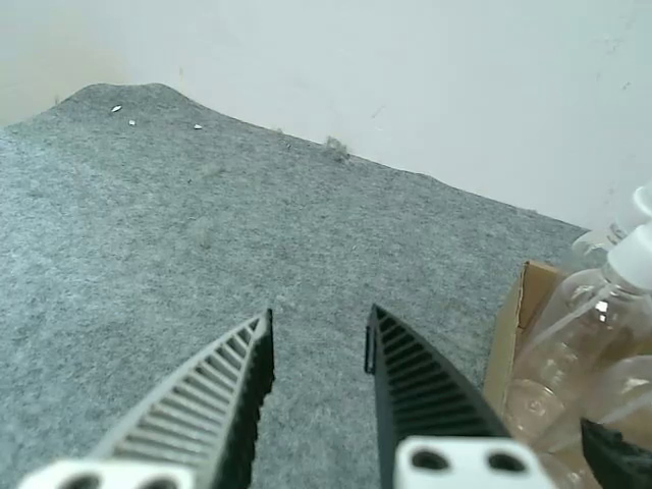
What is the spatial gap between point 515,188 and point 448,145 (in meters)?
0.079

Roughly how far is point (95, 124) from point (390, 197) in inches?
11.41

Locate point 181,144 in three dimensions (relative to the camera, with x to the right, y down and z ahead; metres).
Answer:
(-0.132, -0.100, 0.431)

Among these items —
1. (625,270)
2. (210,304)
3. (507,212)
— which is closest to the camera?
(625,270)

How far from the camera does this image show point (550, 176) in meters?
0.439

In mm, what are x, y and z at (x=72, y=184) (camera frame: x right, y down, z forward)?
(-199, -53, 368)

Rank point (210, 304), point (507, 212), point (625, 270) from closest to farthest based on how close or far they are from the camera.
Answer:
point (625, 270)
point (210, 304)
point (507, 212)

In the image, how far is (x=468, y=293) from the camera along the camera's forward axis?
1.031 ft

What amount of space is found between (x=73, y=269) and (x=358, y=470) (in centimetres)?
21.6

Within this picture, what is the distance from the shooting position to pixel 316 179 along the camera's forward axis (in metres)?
0.406

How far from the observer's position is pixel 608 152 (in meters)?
0.410

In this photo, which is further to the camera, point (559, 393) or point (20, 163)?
point (20, 163)

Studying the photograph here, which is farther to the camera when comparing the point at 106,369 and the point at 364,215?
the point at 364,215

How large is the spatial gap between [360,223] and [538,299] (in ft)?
0.454

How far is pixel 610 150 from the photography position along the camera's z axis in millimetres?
409

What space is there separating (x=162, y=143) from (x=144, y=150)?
0.82 inches

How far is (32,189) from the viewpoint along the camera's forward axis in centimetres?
35.9

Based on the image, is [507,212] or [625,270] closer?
[625,270]

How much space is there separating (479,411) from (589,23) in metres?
0.390

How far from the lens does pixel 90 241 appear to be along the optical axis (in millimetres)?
320

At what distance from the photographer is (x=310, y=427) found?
230 mm

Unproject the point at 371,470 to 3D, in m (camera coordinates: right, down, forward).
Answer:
(0.023, 0.102, 0.217)

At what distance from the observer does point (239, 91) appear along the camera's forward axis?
51.3cm
